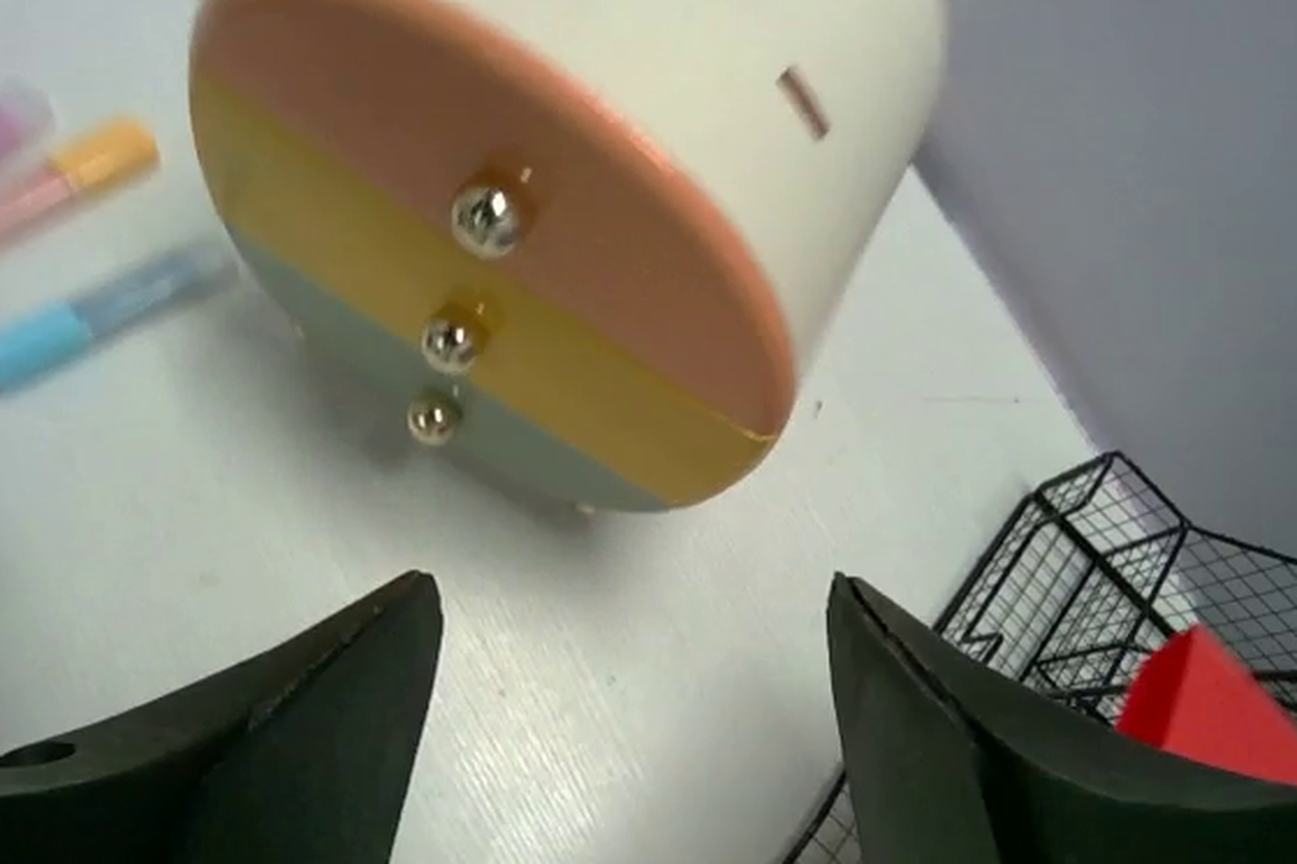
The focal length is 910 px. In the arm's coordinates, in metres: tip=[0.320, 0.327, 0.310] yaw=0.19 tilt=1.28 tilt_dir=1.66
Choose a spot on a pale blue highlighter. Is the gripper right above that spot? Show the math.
Pale blue highlighter: at (12, 355)
Where the gripper would land: (448, 756)
Gap right in the image ~ -0.201 m
Gap up in the image ~ 0.156 m
Image right, in the arm's axes = (cos(yaw), sin(yaw)) = (cos(0.19), sin(0.19)) = (0.982, 0.189)
Image up, in the arm's axes = (-sin(yaw), cos(yaw)) = (-0.189, 0.982)
Move = gap right * image right + gap up * image up = -0.201 * (0.982, 0.189) + 0.156 * (-0.189, 0.982) = (-0.227, 0.115) m
Goal = tip + move = (0.320, 0.327) + (-0.227, 0.115) = (0.093, 0.442) m
Distance to move = sqrt((-0.227)**2 + 0.115**2) = 0.254 m
Lined up (within 0.02 m)? 0.254 >= 0.02, so no
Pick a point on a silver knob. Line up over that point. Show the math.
Silver knob: at (487, 216)
Where the gripper would land: (448, 756)
Gap right in the image ~ -0.023 m, ignoring height (the point only appears right of the landing spot because of the viewpoint)
Gap up in the image ~ 0.127 m
Image right, in the arm's axes = (cos(yaw), sin(yaw)) = (cos(0.19), sin(0.19)) = (0.982, 0.189)
Image up, in the arm's axes = (-sin(yaw), cos(yaw)) = (-0.189, 0.982)
Move = gap right * image right + gap up * image up = -0.023 * (0.982, 0.189) + 0.127 * (-0.189, 0.982) = (-0.047, 0.120) m
Goal = tip + move = (0.320, 0.327) + (-0.047, 0.120) = (0.273, 0.447) m
Distance to move = sqrt((-0.047)**2 + 0.120**2) = 0.129 m
Lined up already (within 0.02 m)? 0.129 >= 0.02, so no
